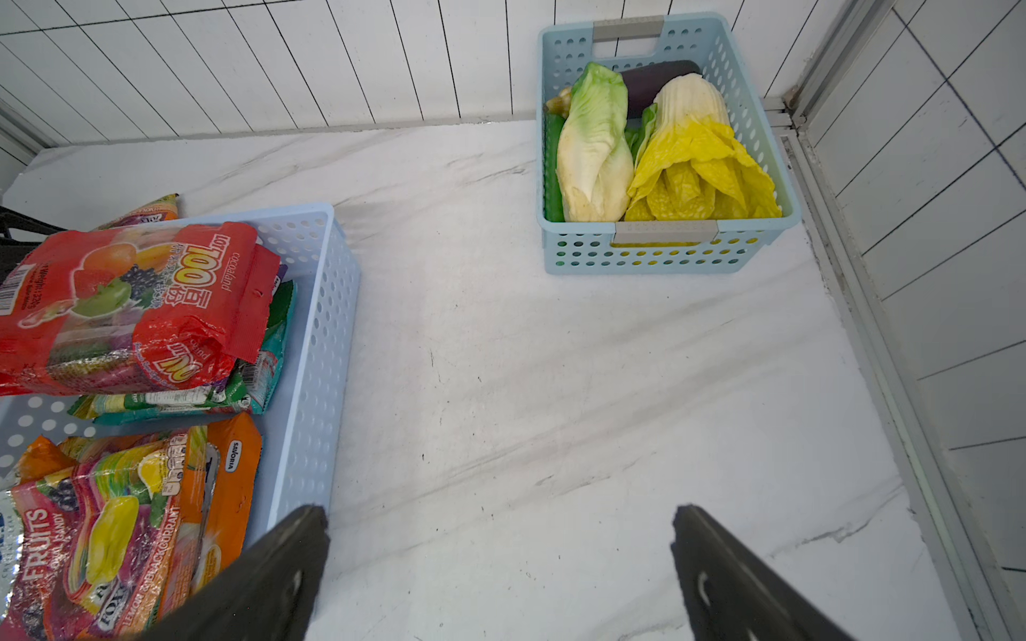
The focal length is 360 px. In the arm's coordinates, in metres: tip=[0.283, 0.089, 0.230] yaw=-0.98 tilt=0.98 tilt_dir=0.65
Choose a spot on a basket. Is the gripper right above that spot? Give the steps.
Basket: pixel (682, 245)
Going straight down, the gripper lands at: (523, 535)
Gap right in the picture ≈ 0.148 m
Gap up in the picture ≈ 0.209 m
Picture right, in the arm's axes = (cos(yaw), sin(yaw)) = (cos(-0.98), sin(-0.98)) = (0.557, -0.830)
Picture up, in the arm's axes = (-sin(yaw), cos(yaw)) = (0.830, 0.557)
Move = gap right * picture right + gap up * picture up = 0.148 * (0.557, -0.830) + 0.209 * (0.830, 0.557) = (0.256, -0.006) m
New position = tip + move = (0.283, 0.089) + (0.256, -0.006) = (0.539, 0.083) m
Length of the move = sqrt(0.256^2 + (-0.006)^2) = 0.256 m
Lined up (within 0.02 m)? 0.256 >= 0.02, so no
